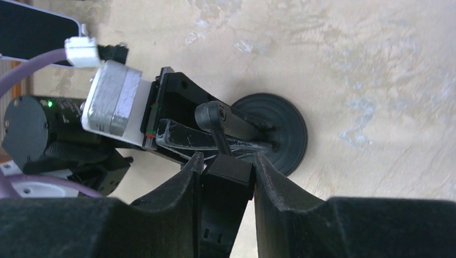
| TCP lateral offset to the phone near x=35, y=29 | 27.3 centimetres left |
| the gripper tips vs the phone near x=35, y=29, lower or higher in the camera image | lower |
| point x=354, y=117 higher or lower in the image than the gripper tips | higher |
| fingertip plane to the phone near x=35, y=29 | 23.3 centimetres |
